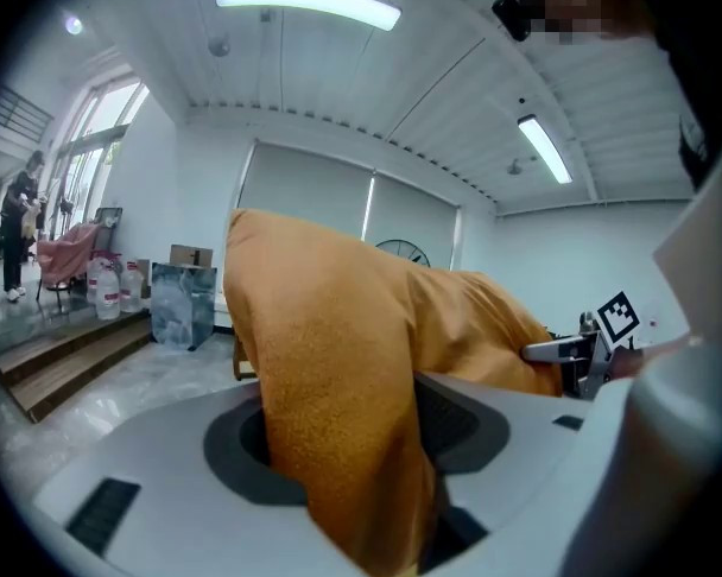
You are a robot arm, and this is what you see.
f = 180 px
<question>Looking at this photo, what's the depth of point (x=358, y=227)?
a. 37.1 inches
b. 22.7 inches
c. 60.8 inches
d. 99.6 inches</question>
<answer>d</answer>
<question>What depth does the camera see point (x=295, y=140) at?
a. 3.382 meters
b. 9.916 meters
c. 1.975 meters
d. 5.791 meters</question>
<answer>c</answer>
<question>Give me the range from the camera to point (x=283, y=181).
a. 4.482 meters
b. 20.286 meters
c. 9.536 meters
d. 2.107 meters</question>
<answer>d</answer>
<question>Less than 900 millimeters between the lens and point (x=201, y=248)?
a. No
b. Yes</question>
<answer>a</answer>
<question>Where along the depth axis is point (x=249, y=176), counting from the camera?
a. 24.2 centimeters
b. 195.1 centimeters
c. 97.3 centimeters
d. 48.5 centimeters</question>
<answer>b</answer>
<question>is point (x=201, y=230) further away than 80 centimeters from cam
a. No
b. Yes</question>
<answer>b</answer>
